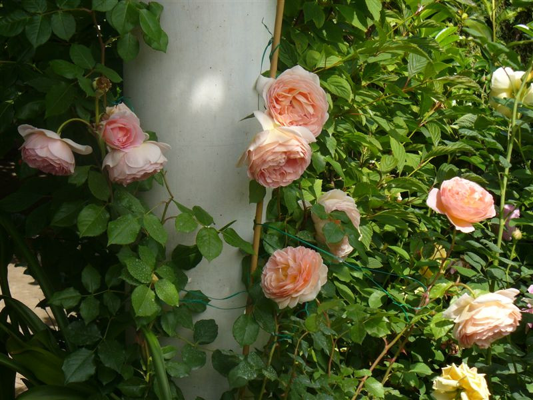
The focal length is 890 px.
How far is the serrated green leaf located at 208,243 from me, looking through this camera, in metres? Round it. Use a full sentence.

The serrated green leaf located at 208,243 is at a depth of 1.22 m.

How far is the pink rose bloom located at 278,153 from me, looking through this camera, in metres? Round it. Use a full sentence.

The pink rose bloom located at 278,153 is at a depth of 1.20 m.

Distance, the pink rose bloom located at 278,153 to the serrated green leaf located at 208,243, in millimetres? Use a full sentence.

The straight-line distance between the pink rose bloom located at 278,153 and the serrated green leaf located at 208,243 is 154 mm.

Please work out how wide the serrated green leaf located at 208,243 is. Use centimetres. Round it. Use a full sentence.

The width across the serrated green leaf located at 208,243 works out to 3 cm.

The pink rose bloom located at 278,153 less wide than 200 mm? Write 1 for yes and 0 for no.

1

